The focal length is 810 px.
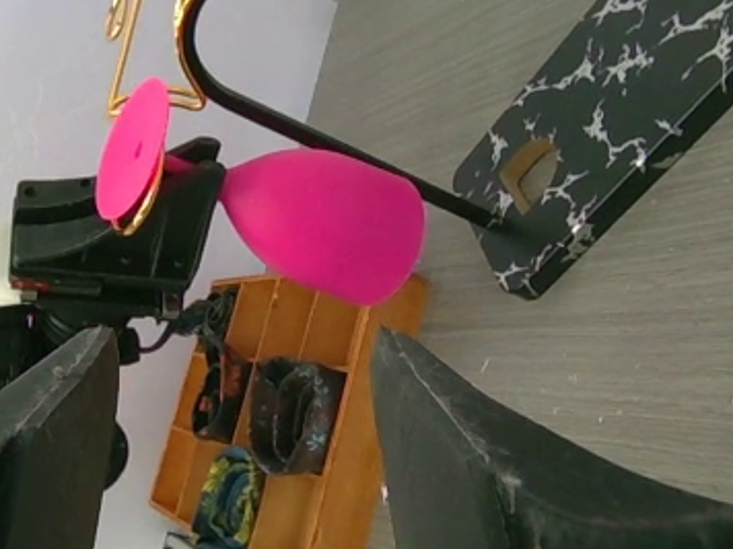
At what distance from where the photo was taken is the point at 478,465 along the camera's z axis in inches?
3.44

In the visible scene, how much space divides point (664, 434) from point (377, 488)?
0.792 ft

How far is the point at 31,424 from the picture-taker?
0.093 metres

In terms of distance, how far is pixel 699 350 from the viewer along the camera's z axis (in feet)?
1.452

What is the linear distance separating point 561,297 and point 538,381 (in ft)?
0.182

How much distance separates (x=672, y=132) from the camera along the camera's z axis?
479mm

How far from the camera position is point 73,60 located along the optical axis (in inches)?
34.20

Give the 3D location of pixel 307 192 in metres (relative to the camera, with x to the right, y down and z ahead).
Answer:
(-0.032, -0.044, 0.433)

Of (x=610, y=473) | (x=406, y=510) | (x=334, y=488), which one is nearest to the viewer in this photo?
(x=610, y=473)

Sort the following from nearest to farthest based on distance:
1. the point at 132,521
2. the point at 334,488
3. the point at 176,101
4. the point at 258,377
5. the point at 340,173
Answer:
the point at 176,101 < the point at 340,173 < the point at 334,488 < the point at 258,377 < the point at 132,521

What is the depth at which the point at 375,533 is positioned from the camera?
60.7 cm

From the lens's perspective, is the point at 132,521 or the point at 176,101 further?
the point at 132,521

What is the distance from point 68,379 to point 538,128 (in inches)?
19.85

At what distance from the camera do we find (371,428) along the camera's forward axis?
2.034 ft

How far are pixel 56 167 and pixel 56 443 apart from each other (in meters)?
0.820

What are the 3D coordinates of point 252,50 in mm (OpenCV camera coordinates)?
(-142, -279, 990)

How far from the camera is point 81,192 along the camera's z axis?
43.2 cm

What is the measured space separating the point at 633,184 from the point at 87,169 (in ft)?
1.966

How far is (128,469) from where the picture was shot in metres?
0.871

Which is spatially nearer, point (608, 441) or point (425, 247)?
point (608, 441)

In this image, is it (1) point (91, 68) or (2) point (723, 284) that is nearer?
(2) point (723, 284)

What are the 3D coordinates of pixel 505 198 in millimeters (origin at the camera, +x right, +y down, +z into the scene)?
(95, -54, 582)

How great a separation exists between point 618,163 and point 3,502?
471mm
